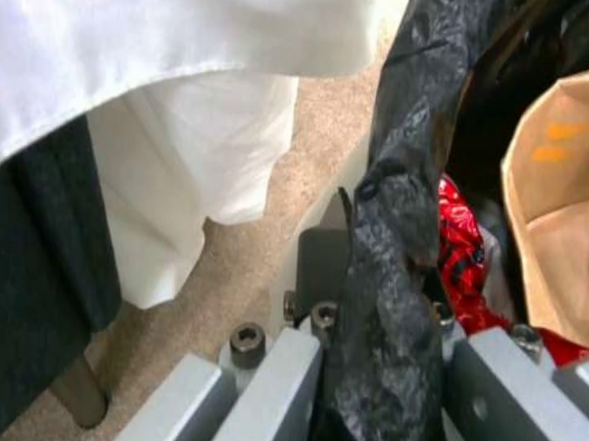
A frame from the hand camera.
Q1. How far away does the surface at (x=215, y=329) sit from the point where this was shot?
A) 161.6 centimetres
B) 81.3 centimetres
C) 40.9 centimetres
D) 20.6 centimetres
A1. C

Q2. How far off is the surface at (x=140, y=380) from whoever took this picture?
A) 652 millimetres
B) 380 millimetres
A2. B

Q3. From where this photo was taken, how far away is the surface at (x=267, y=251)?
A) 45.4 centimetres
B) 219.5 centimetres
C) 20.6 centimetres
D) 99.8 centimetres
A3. A

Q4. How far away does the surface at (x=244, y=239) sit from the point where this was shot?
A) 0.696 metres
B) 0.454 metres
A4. B

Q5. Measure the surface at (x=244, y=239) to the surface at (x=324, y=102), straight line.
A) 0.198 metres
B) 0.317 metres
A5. A

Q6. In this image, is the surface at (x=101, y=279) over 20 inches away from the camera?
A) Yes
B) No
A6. B

